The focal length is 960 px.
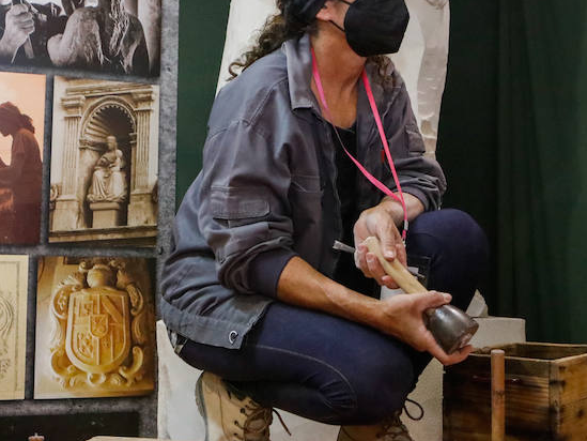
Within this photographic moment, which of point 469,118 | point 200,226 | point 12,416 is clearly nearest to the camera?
point 200,226

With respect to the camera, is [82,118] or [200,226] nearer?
[200,226]

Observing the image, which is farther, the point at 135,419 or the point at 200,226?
the point at 135,419

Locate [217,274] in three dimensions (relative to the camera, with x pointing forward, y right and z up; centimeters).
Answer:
(209, -17, -12)

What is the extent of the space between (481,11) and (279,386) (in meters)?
2.30

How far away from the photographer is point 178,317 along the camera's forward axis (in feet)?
7.09

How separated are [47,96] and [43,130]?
12cm

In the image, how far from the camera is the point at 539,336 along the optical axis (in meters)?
3.63

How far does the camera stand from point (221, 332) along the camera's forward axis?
6.80 ft

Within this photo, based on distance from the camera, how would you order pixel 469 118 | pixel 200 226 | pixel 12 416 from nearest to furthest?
pixel 200 226 < pixel 12 416 < pixel 469 118

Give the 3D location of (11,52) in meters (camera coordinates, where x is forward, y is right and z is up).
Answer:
(3.29, -0.99, 0.59)

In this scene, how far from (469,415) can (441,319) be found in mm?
428

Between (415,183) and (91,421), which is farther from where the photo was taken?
(91,421)

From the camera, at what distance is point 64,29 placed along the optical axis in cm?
337

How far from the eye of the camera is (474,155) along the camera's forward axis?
391 centimetres

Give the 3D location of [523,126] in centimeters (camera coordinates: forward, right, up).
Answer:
(371, 87, 36)

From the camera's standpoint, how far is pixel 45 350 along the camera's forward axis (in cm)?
334

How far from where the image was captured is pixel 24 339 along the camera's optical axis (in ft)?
10.8

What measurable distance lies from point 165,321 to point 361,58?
0.77 m

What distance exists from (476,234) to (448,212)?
0.26 feet

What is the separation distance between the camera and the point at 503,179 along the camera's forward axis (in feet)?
12.5

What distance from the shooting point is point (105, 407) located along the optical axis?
345 centimetres

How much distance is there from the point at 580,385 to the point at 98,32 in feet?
6.87
